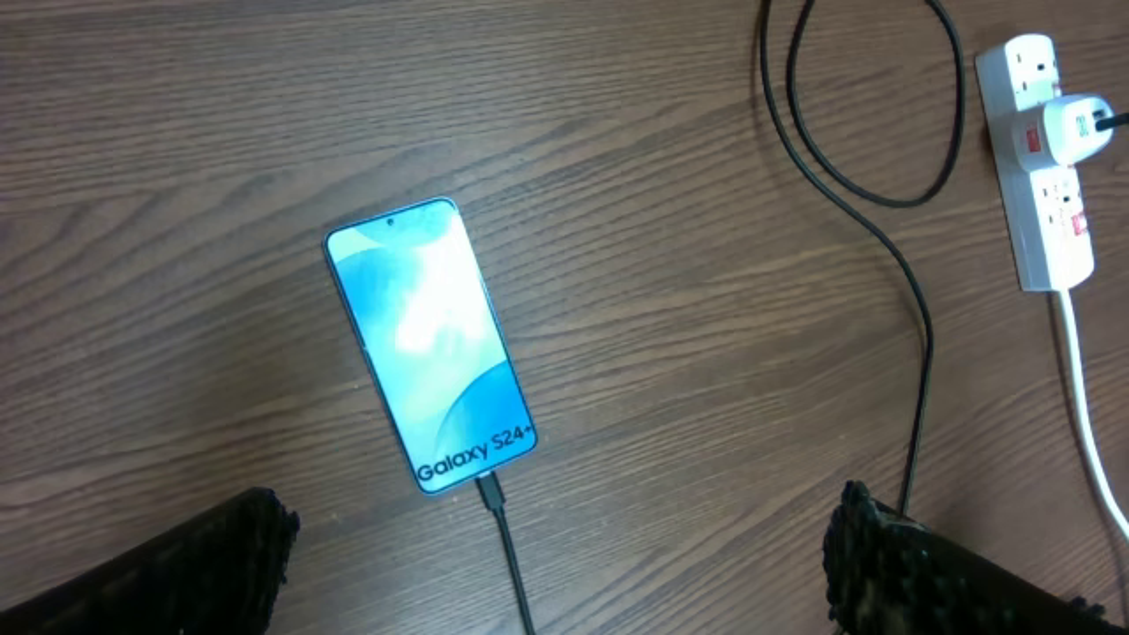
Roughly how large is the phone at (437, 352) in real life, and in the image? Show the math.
Real size ≈ 15.6 cm
Endpoints: (385, 214), (483, 471)
Size in the image = √((483 − 385)² + (471 − 214)²) = 275 px
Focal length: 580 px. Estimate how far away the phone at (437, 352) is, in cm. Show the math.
Distance = focal length × real size ÷ size in the image = 580 × 15.6 ÷ 275 = 32.9 cm
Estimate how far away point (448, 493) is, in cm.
33.5
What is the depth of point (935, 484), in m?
0.459
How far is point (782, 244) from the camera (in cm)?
40.8
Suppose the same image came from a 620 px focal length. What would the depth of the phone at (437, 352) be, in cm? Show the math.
Distance = focal length × real size ÷ size in the image = 620 × 15.6 ÷ 275 = 35.2 cm
